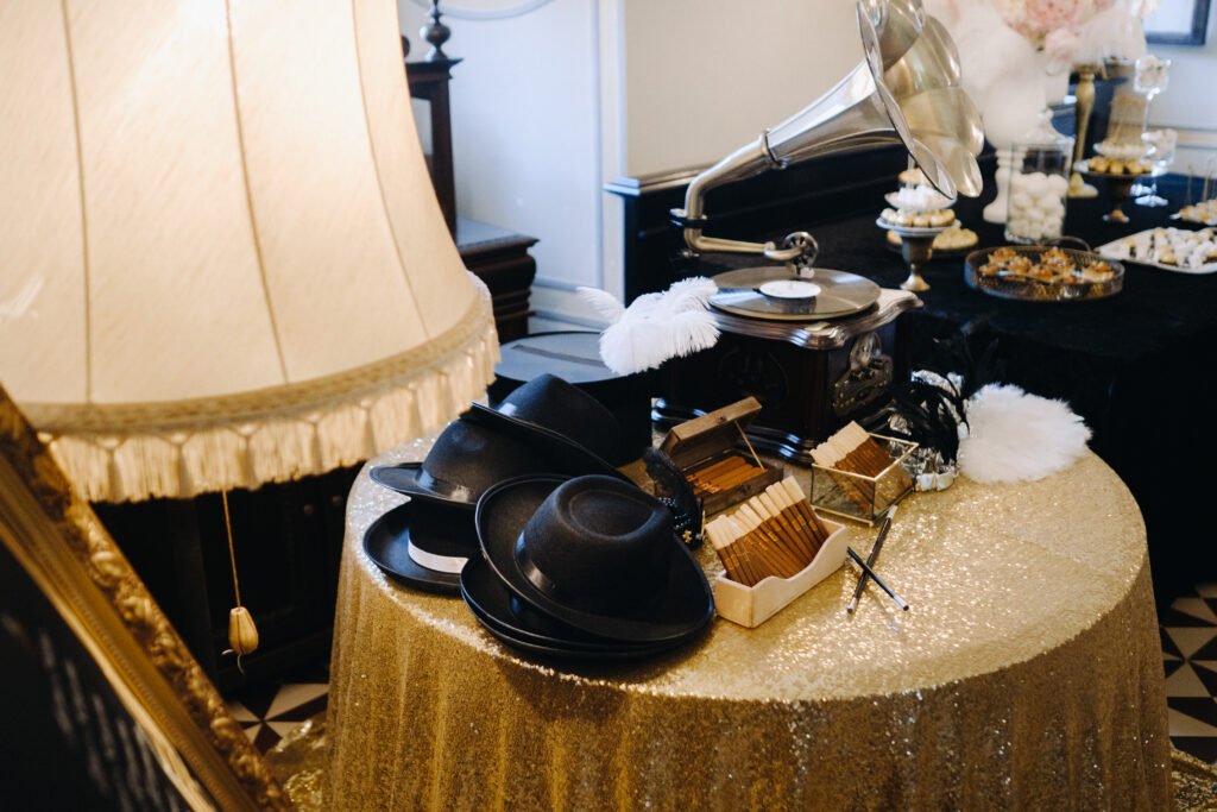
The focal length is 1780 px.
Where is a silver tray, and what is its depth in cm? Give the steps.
Position in the image: (1038, 287)
Edges: (964, 274), (1123, 283)
Size in pixels = sqrt((1123 - 964)^2 + (283 - 274)^2) = 159 px
Physical size: about 33.9 cm
Distance from the camera = focal length * physical size / size in pixels = 1780 * 33.9 / 159 = 379.5 cm
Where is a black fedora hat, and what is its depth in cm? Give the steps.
Position in the image: (596, 556)
Edges: (478, 501), (712, 615)
Size in pixels = sqrt((712 - 478)^2 + (615 - 501)^2) = 260 px
Physical size: about 31.6 cm
Distance from the camera = focal length * physical size / size in pixels = 1780 * 31.6 / 260 = 216.3 cm
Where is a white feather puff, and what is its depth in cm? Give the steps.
Position in the image: (655, 325)
Edges: (600, 339), (708, 313)
Size in pixels = sqrt((708 - 600)^2 + (339 - 313)^2) = 111 px
Physical size: about 16.3 cm
Distance from the camera = focal length * physical size / size in pixels = 1780 * 16.3 / 111 = 261.4 cm
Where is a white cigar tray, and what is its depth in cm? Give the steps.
Position in the image: (776, 587)
Edges: (720, 616), (847, 546)
Size in pixels = sqrt((847 - 720)^2 + (616 - 546)^2) = 145 px
Physical size: about 18.2 cm
Distance from the camera = focal length * physical size / size in pixels = 1780 * 18.2 / 145 = 223.4 cm
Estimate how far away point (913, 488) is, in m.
2.58
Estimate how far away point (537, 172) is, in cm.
445.0
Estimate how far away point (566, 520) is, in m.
2.14
